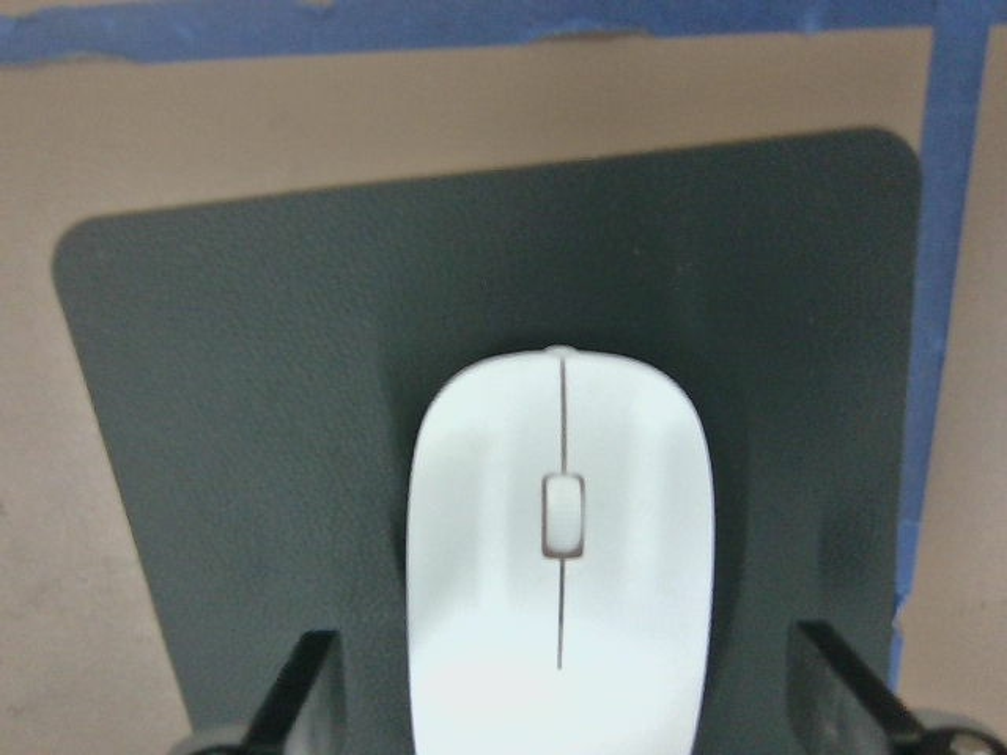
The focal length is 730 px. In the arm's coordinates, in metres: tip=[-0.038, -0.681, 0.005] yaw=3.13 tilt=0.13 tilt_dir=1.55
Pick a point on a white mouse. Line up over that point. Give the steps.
White mouse: pixel (560, 543)
Where the gripper would land: (560, 640)
Gap right in the picture ≈ 0.000 m
Gap up in the picture ≈ 0.027 m
Picture right, in the arm's axes = (cos(yaw), sin(yaw)) = (cos(3.13), sin(3.13)) = (-1.000, 0.012)
Picture up, in the arm's axes = (-sin(yaw), cos(yaw)) = (-0.012, -1.000)
Move = gap right × picture right + gap up × picture up = 0.000 × (-1.000, 0.012) + 0.027 × (-0.012, -1.000) = (0.000, -0.027) m
Target = tip + move = (-0.038, -0.681) + (0.000, -0.027) = (-0.038, -0.708) m
Length of the move = √(0.000² + (-0.027)²) = 0.027 m
Lined up to begin with (within 0.02 m)? 0.027 ≥ 0.02, so no
